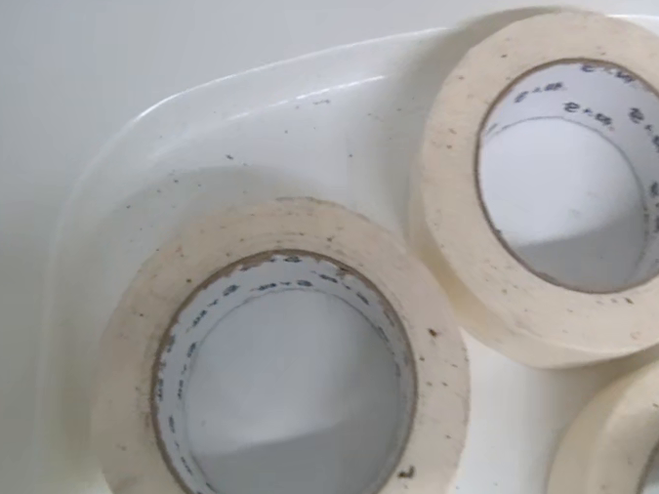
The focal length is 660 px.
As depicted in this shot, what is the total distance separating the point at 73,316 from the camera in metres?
0.237

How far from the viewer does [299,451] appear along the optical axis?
222 mm

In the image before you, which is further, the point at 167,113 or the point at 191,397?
the point at 167,113

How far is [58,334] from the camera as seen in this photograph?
23.5 cm

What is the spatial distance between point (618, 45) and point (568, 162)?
0.144 ft

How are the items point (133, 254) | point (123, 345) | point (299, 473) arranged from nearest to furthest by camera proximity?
point (123, 345) < point (299, 473) < point (133, 254)

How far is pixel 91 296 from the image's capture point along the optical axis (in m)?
0.239

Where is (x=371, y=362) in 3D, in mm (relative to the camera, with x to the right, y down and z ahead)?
(15, 39, 231)

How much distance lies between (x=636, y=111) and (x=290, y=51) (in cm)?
12.9

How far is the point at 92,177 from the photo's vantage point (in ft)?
0.828

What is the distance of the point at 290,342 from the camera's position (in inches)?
9.20

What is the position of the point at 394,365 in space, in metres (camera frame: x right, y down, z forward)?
(0.024, 0.040, 0.230)

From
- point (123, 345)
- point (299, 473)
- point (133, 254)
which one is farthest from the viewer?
point (133, 254)

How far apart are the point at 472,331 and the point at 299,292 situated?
0.063 meters

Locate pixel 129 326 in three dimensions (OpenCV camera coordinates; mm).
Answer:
(-58, 23, 201)

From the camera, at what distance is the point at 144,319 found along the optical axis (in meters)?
0.202

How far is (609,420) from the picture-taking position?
19.0 cm

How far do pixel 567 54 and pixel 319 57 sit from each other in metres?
0.091

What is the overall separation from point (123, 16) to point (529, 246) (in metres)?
0.154

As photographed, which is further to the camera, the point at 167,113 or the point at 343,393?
the point at 167,113

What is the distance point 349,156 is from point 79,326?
4.34 inches

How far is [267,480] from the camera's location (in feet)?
0.720

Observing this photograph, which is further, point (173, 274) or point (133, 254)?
point (133, 254)
